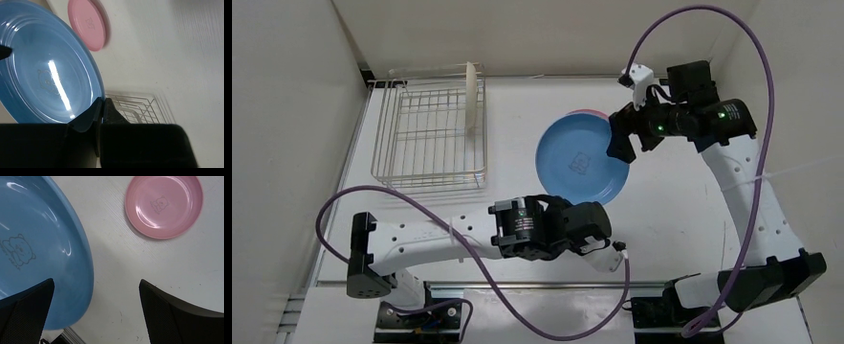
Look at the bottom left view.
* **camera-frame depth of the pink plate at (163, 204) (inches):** 15.9
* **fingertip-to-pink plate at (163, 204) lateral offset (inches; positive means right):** 6.7
